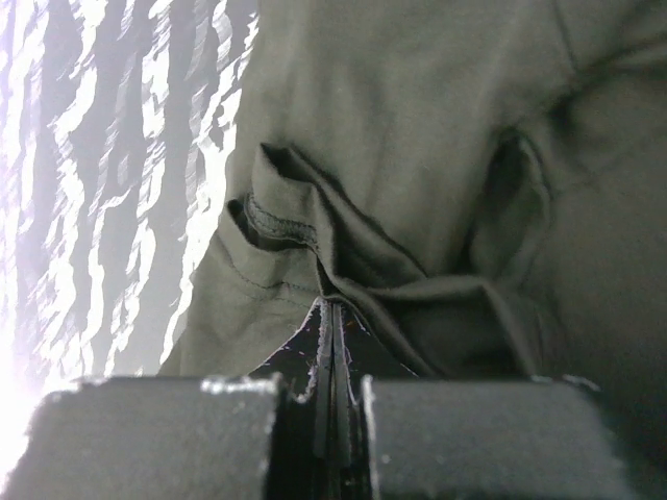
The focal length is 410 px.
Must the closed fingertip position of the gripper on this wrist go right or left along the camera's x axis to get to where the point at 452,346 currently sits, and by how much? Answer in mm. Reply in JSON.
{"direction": "right", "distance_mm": 36}

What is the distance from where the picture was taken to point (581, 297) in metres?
0.11

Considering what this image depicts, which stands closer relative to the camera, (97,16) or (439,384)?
(439,384)

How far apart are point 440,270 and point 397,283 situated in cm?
1.5

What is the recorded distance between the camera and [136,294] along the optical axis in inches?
9.91

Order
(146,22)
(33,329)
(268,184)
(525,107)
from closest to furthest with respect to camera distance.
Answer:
1. (525,107)
2. (268,184)
3. (146,22)
4. (33,329)

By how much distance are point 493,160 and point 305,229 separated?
0.226 feet

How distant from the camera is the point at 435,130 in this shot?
0.398ft

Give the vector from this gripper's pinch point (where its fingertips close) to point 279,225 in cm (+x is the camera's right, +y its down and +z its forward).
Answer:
(-2.0, -3.0, 0.8)

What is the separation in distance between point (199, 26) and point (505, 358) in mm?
198

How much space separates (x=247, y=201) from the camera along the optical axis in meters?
0.17

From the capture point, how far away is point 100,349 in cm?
28.9

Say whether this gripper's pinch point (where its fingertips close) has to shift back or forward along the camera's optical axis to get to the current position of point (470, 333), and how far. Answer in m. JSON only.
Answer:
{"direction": "back", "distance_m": 0.029}

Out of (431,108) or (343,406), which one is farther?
(431,108)

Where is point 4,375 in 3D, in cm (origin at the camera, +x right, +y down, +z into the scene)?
(-36.2, 13.2, 43.9)

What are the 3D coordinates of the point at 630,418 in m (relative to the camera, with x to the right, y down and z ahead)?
(0.023, 0.013, 0.032)

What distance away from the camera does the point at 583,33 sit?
99mm

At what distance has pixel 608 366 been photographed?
0.10 m

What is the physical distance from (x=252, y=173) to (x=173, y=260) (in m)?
0.09

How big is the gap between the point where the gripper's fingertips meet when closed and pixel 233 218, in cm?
6.1

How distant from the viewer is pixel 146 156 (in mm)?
232

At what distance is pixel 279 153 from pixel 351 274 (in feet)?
0.19

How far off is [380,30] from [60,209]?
11.53 inches

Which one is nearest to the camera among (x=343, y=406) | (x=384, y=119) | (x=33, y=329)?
(x=343, y=406)

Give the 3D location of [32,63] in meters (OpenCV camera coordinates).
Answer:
(-0.244, -0.153, 0.323)

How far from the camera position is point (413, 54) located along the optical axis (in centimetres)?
12.7
